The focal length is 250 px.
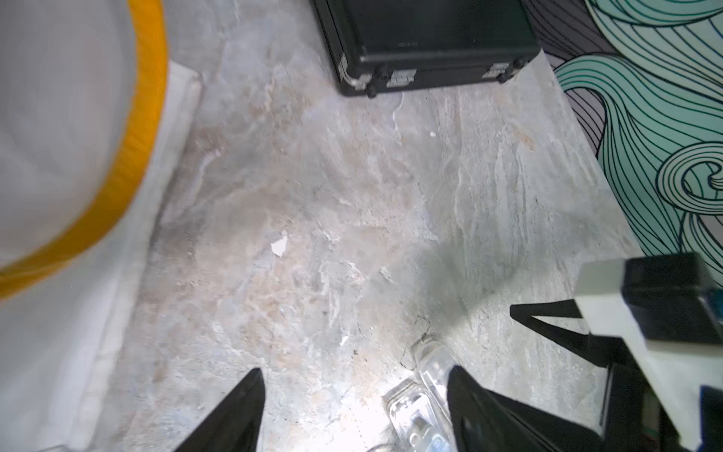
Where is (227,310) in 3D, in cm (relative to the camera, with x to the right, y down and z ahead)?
(-12.2, 7.0, 23.9)

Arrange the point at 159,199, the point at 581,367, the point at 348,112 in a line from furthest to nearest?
the point at 581,367
the point at 348,112
the point at 159,199

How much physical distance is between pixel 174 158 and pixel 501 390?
0.435m

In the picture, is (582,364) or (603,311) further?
(582,364)

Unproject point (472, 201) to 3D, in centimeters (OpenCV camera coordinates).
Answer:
(16.1, -3.8, 35.3)

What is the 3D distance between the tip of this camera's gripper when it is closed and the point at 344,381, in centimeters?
18.7

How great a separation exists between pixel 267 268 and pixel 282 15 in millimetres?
295

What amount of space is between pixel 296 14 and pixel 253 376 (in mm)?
391

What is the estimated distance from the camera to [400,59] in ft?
0.922

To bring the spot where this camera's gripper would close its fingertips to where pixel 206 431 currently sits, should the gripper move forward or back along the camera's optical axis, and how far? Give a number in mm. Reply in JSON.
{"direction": "back", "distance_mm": 30}

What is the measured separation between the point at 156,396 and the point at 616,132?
2.497 ft

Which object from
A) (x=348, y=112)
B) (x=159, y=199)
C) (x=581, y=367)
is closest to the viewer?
(x=159, y=199)

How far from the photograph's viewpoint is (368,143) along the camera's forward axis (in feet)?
1.049

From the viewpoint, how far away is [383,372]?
0.887 ft

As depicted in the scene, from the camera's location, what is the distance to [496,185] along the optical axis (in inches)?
14.67

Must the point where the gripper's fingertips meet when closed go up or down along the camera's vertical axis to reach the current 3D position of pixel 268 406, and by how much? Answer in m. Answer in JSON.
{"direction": "down", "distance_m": 0.101}

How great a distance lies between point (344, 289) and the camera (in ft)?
0.904

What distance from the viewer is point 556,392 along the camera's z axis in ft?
1.084

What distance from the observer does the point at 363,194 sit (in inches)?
11.98

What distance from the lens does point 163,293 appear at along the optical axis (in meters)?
0.226

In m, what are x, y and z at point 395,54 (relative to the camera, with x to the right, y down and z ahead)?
(0.043, -0.181, 0.277)

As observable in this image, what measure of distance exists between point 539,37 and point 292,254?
2.090ft

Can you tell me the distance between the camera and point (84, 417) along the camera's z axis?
189mm

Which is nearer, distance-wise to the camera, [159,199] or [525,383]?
[159,199]

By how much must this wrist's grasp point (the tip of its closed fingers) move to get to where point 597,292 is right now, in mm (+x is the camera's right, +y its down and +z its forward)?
(120, -22, 31)

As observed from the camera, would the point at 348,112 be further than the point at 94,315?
Yes

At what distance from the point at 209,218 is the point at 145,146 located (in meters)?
0.087
